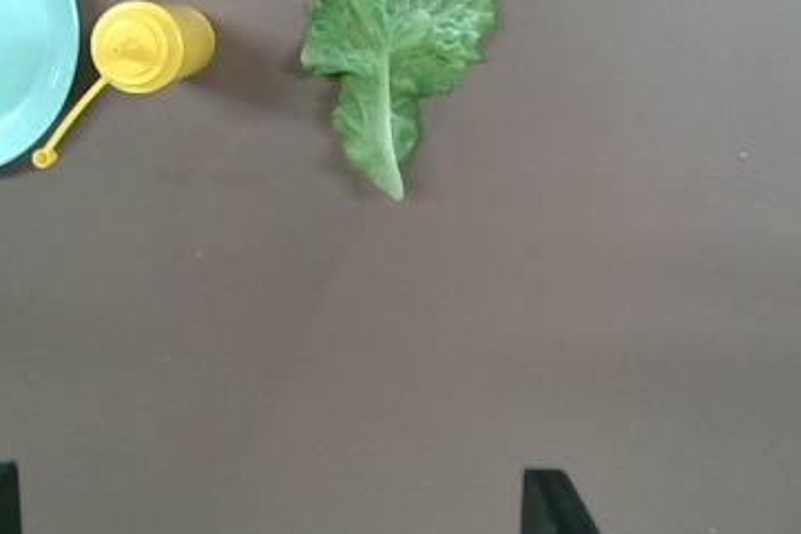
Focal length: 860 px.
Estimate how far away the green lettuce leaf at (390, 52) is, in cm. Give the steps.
True size ≈ 10.9 cm
Opposite edges: (310, 7), (453, 88)
Apparent size = √((453 − 310)² + (88 − 7)²) = 164 px
Depth = focal length × true size ÷ apparent size = 860 × 10.9 ÷ 164 = 57.2 cm
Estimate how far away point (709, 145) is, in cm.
58.0
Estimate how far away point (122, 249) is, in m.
0.611
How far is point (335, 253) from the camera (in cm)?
60.5
